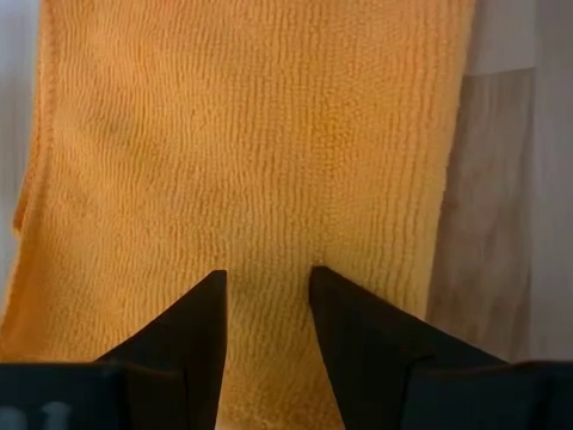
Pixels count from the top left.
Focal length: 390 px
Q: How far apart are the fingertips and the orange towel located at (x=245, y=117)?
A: The distance from the fingertips to the orange towel located at (x=245, y=117) is 5.0 centimeters.
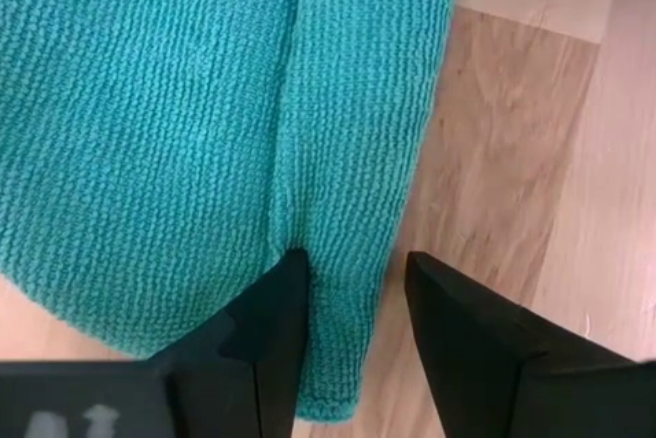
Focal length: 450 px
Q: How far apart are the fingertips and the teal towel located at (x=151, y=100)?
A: The distance from the fingertips to the teal towel located at (x=151, y=100) is 6.3 centimeters.
